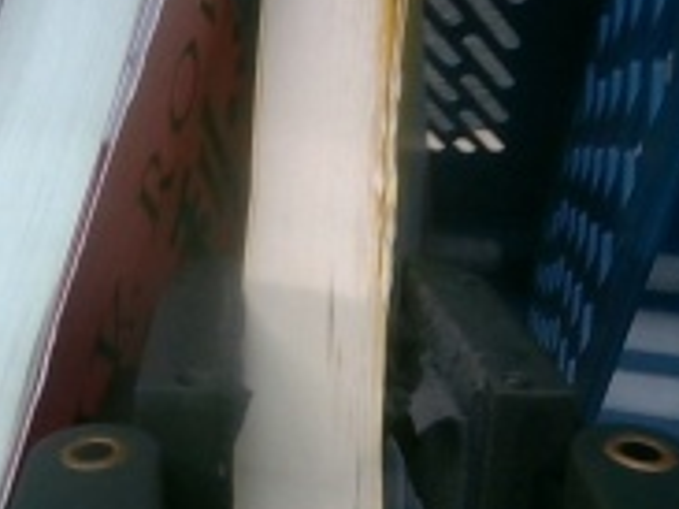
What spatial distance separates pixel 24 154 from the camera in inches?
3.05

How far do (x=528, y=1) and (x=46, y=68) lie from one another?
16.8cm

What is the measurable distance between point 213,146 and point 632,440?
2.05 inches

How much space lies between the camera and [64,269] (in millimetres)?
73

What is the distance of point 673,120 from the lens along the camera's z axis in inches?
4.31

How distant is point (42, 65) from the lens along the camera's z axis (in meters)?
0.08

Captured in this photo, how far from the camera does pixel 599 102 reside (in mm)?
183

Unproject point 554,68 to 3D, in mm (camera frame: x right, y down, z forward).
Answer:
(62, -54, 245)

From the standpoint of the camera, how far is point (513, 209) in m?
0.32

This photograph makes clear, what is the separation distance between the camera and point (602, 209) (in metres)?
0.16

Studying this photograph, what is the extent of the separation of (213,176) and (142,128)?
0.036 feet

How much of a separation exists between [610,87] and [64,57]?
0.12 meters

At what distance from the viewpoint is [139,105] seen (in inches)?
3.29

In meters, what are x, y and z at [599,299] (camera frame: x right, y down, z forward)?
(0.044, 0.008, 0.144)

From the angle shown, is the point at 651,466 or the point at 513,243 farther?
the point at 513,243
